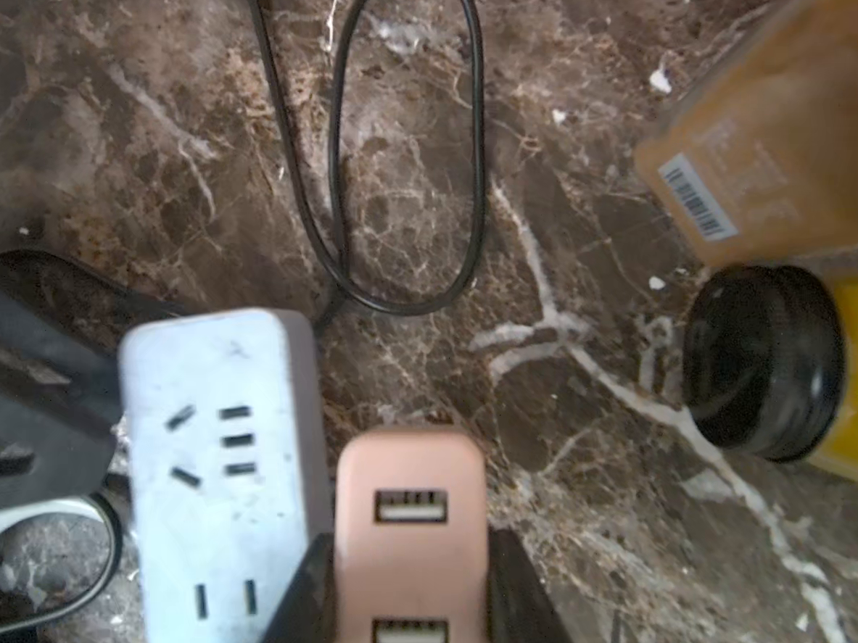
Q1. I need to know whether the strip at column 218, row 451 is less than 2.8 cm from the hand's fingertips. Yes or no?
A1. No.

